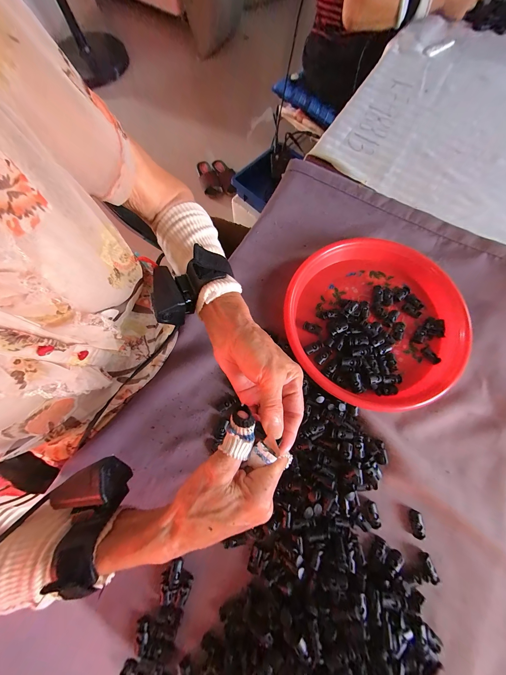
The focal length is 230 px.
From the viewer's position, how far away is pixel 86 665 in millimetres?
289

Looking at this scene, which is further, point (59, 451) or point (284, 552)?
point (59, 451)

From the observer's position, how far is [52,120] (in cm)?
15.3

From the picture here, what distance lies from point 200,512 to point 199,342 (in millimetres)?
219

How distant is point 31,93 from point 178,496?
0.286 meters

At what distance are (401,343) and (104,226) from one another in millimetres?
396

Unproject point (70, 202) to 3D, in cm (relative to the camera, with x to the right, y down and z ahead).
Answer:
(-13.9, -10.3, 17.5)

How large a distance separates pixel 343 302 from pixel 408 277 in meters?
0.116

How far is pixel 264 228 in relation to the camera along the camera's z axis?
1.343ft

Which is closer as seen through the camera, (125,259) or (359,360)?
(125,259)

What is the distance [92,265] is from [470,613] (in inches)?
21.17

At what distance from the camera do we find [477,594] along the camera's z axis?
264 millimetres

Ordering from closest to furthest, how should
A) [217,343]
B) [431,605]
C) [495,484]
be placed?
1. [217,343]
2. [431,605]
3. [495,484]

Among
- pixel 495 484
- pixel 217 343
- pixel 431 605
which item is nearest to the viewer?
pixel 217 343

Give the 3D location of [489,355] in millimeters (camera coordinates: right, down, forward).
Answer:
(349, 27, 341)

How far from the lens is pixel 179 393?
1.090 feet

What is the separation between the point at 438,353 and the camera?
1.107ft

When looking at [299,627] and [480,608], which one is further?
[480,608]

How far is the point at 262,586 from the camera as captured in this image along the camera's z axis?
0.860ft

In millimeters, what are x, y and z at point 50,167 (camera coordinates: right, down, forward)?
(-139, -116, 158)

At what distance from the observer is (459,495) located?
288 mm

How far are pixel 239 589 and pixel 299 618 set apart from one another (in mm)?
71

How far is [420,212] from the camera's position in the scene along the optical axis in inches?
16.02
